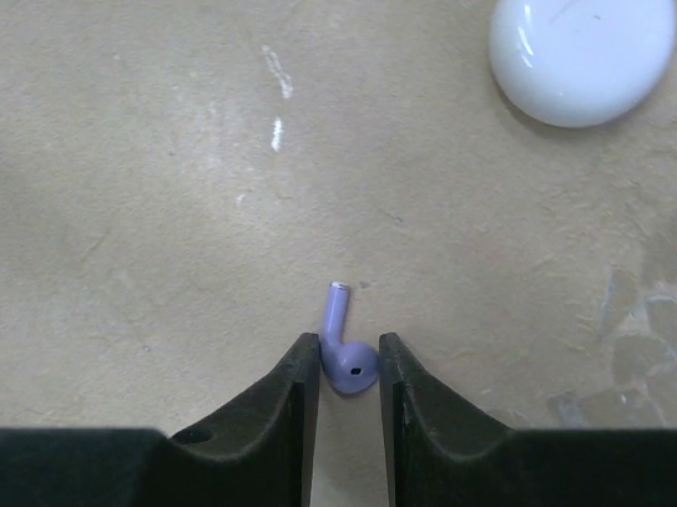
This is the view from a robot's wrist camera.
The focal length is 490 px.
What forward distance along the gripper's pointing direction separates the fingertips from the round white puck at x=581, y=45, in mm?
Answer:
50 mm
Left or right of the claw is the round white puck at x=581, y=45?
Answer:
Right
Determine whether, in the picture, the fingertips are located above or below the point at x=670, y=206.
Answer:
Below
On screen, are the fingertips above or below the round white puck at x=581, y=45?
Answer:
Below
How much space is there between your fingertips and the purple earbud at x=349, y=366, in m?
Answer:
0.007 m
